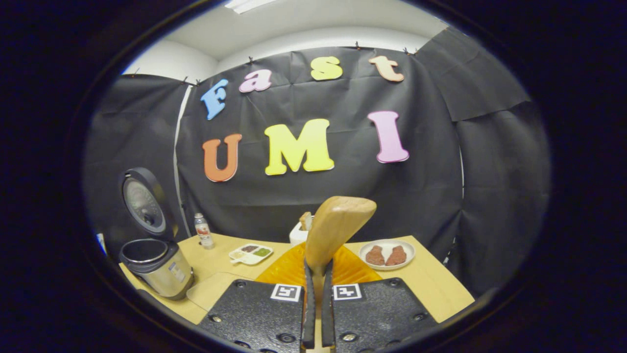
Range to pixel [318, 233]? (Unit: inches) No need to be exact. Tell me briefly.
Pixel [318, 233] appears at a camera distance of 4 in.
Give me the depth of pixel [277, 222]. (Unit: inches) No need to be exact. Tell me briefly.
Measured from the camera, pixel [277, 222] is 30 in away.
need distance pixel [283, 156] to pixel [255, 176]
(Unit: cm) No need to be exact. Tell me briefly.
A straight line from pixel [283, 156] to pixel [255, 176] would be 19 cm long.
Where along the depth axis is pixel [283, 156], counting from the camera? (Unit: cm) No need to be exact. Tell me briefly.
Pixel [283, 156] appears at a camera distance of 78 cm.
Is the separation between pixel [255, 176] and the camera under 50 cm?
no
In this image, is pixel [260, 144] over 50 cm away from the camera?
yes
